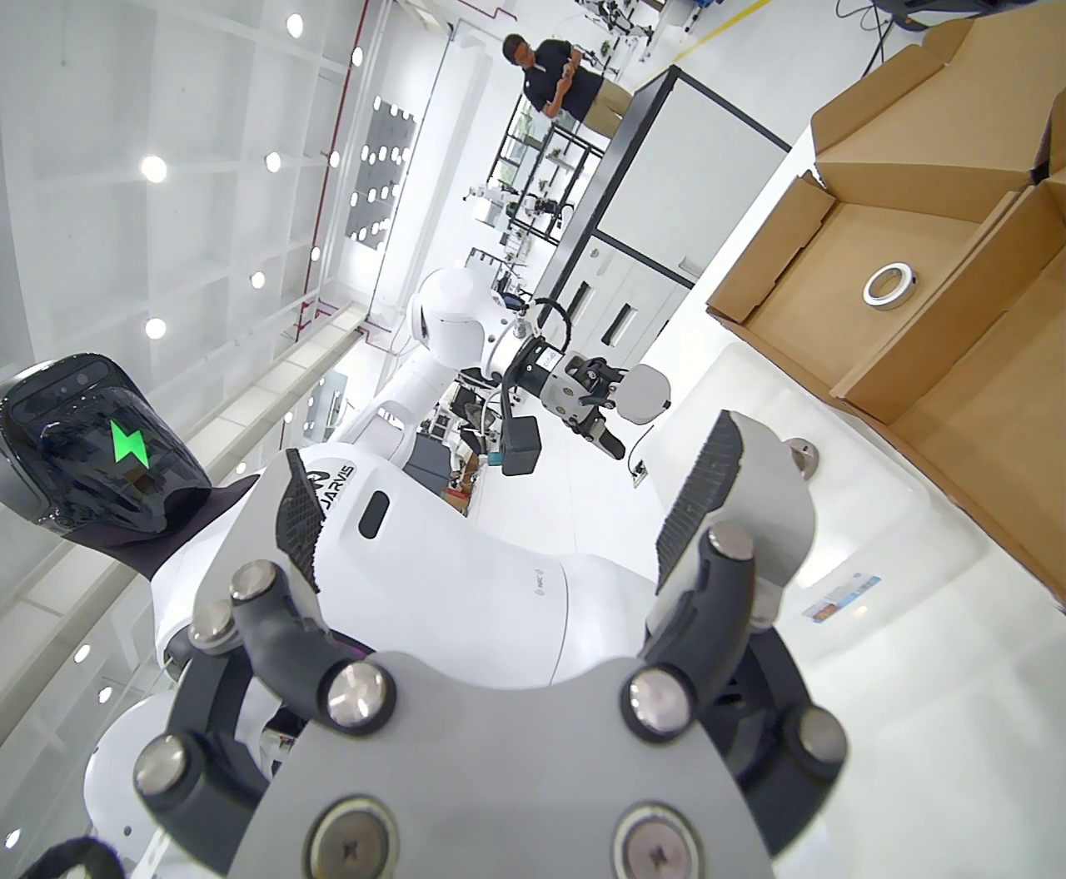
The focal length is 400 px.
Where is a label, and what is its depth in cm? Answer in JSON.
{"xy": [860, 584], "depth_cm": 32.8}
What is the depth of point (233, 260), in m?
5.146
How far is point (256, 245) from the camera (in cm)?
544.7
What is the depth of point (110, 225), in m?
3.622
